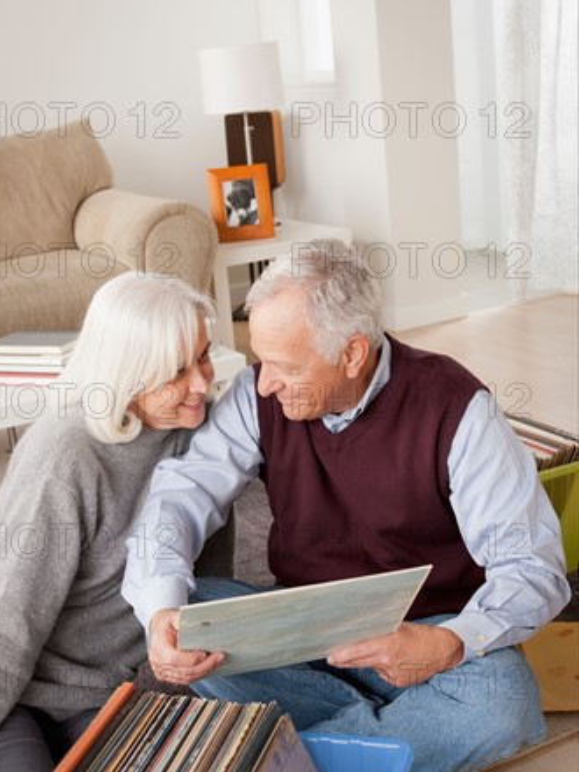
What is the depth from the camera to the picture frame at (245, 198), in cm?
470.7
